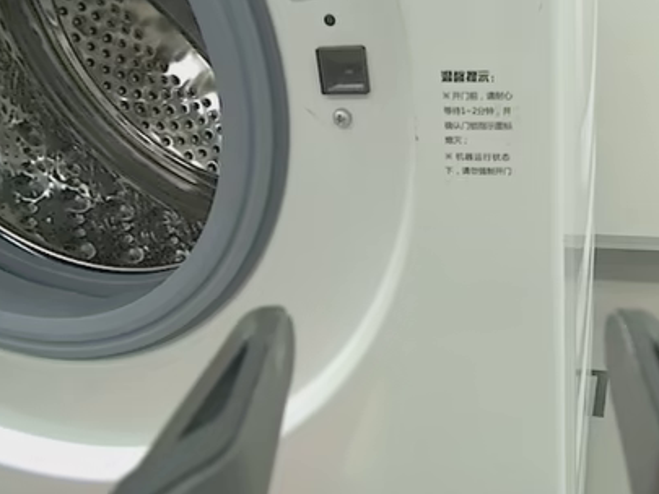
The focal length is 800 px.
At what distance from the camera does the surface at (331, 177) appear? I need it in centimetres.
Somewhere near 36.8 cm.
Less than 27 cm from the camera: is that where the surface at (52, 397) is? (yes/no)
No
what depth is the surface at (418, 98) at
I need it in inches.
About 12.6 in from the camera.
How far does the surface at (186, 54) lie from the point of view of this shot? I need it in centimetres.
The camera is 76.5 cm from the surface at (186, 54).
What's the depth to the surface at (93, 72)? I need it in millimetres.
The surface at (93, 72) sits about 816 mm away.
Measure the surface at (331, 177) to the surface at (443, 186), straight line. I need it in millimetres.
It's about 57 mm.
